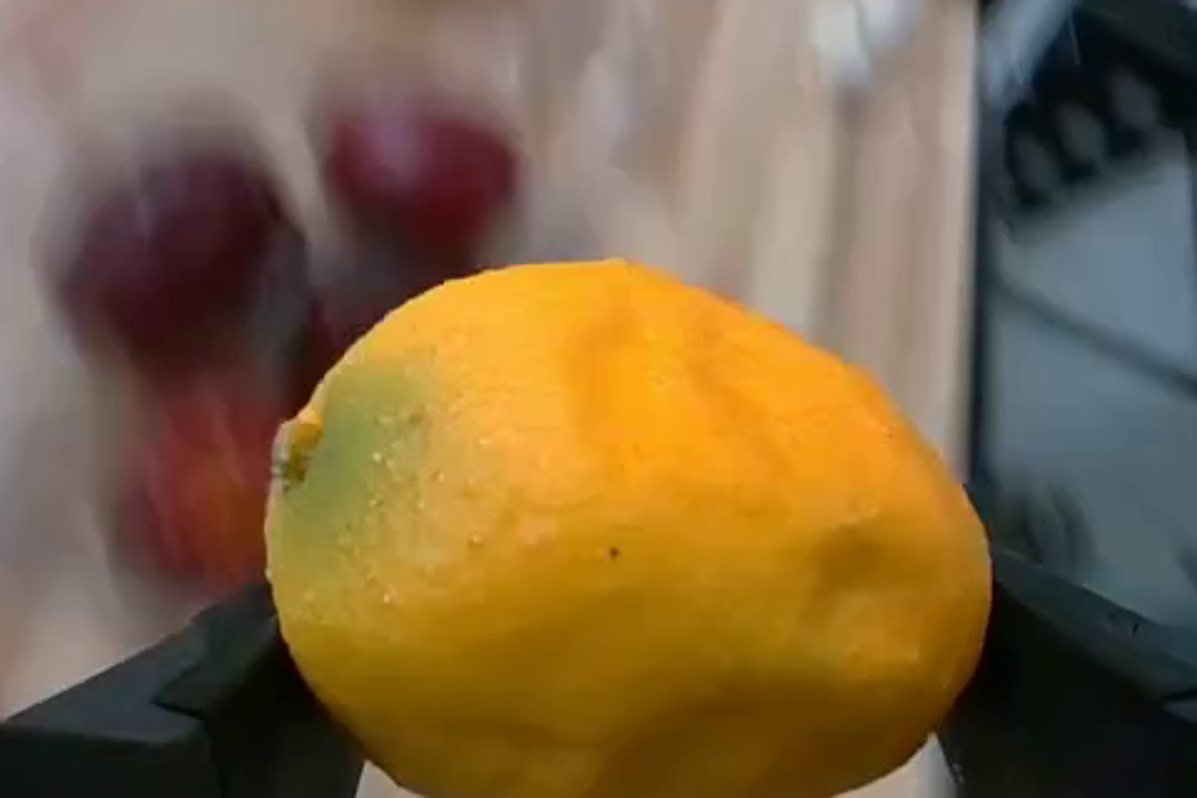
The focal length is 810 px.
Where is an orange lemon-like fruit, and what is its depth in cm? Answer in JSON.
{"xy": [624, 539], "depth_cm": 6.5}
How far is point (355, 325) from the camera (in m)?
0.267
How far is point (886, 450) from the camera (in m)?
0.076
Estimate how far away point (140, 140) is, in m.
0.321
